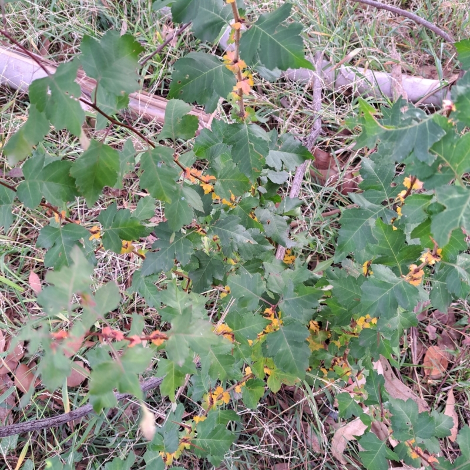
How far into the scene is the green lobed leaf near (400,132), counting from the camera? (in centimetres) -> 55.7 centimeters
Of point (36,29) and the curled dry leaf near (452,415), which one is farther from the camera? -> Point (36,29)
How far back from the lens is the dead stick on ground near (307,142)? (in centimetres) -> 92.2 centimeters
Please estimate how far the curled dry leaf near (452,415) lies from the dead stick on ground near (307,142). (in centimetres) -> 46.9 centimeters
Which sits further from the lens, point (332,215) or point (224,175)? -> Point (332,215)
